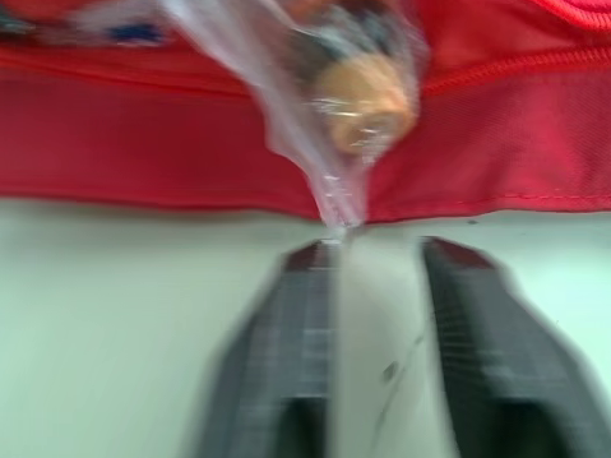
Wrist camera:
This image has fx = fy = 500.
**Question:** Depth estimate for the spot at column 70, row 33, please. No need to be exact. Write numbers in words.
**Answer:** four inches

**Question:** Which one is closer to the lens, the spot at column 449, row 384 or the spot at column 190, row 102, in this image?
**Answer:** the spot at column 449, row 384

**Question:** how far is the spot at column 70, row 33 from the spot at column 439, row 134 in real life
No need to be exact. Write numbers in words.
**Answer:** three inches

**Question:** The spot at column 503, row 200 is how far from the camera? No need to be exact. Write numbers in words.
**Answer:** four inches

